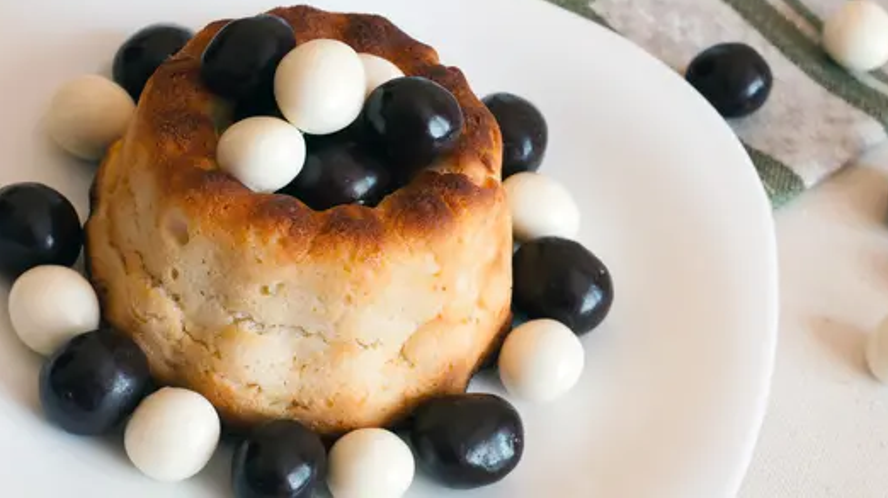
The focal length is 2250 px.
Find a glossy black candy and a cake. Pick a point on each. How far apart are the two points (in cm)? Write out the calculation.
Glossy black candy: pixel (94, 381), depth ~ 37.0 cm
Cake: pixel (301, 262), depth ~ 37.2 cm
Gap across the image ~ 3.9 cm
Depth gap = 37.2 - 37.0 = 0.2 cm
Total distance = sqrt(gap across the image**2 + depth gap**2) = sqrt(3.9**2 + 0.2**2) = 3.9 cm
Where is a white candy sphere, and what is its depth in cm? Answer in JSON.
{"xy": [172, 434], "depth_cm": 36.9}
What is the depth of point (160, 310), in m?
0.384
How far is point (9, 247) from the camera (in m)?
0.385
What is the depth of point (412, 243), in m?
0.378
